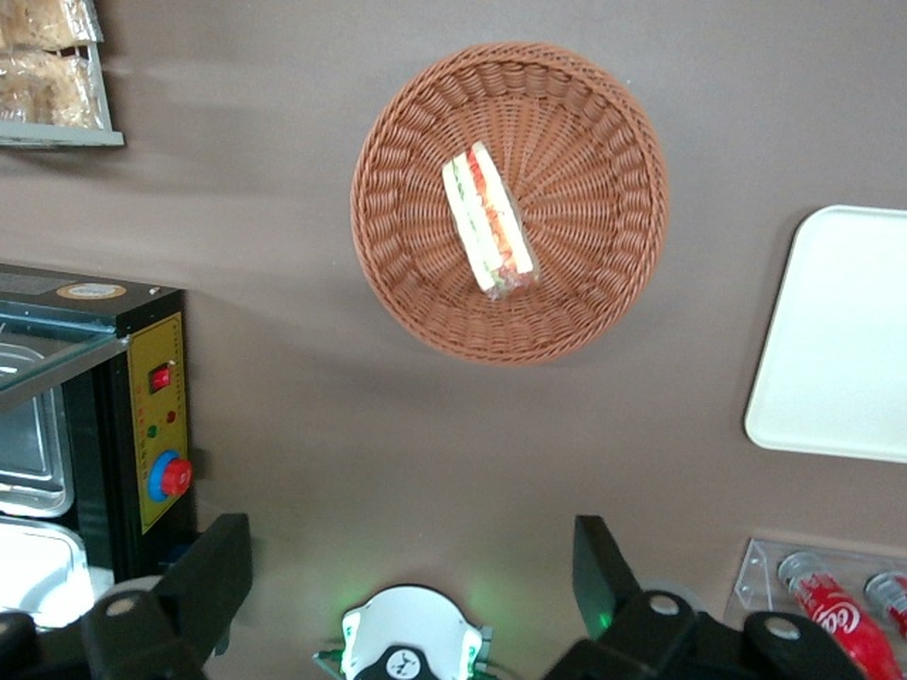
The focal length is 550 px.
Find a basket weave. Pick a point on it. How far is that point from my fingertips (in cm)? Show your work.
Where the fingertips would meet: at (416, 523), depth ≈ 16.3 cm
Basket weave: at (571, 142), depth ≈ 52.4 cm
Forward = object depth − fingertip depth = 52.4 − 16.3 = 36.1 cm
Right of the fingertips ≈ 12.2 cm
Down from the fingertips ≈ -24.9 cm
Straight-line distance = √(forward² + right² + down²) = √(36.1² + 12.2² + (-24.9)²) = 45.5 cm
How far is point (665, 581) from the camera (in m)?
0.691
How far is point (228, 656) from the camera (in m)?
0.793
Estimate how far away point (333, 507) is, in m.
0.696
